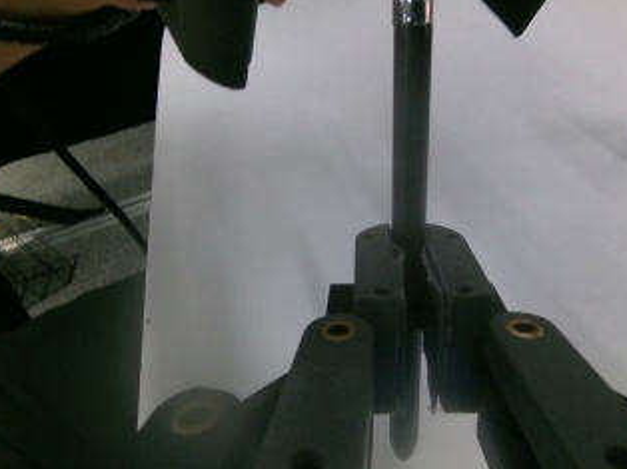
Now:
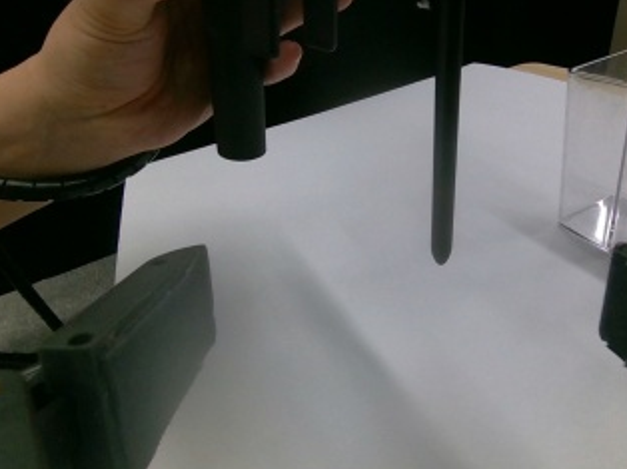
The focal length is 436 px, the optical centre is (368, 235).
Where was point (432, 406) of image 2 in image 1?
hidden
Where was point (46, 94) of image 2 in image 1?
out of view
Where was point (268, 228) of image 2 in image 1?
[314, 105]
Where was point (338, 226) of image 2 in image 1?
[388, 109]
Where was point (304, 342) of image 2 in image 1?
[347, 225]
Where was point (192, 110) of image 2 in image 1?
out of view
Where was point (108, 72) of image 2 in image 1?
out of view
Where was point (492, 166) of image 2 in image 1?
[565, 56]
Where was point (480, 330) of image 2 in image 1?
[529, 232]
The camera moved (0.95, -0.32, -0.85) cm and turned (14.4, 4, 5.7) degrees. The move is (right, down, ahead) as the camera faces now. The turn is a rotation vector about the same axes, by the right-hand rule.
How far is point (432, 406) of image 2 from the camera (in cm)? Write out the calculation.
Match in image 1: hidden, so can't triangulate
Depth by eye ≈ 19.4 cm
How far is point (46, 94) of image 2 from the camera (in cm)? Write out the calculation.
Match in image 1: out of view, so can't triangulate
Depth by eye ≈ 18.4 cm
